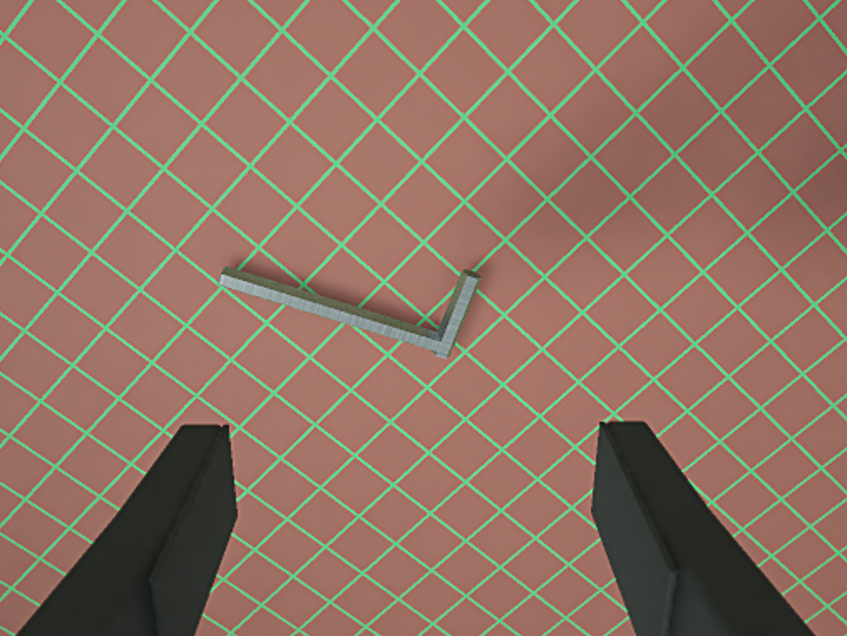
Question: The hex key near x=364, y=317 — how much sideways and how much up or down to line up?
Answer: 1.4 centimeters to the left, 0.2 centimeters up

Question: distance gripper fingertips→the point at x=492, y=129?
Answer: 8.7 centimeters

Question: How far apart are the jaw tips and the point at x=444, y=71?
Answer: 9.4 centimeters

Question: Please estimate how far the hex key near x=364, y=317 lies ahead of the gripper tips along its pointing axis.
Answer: 6.3 centimeters

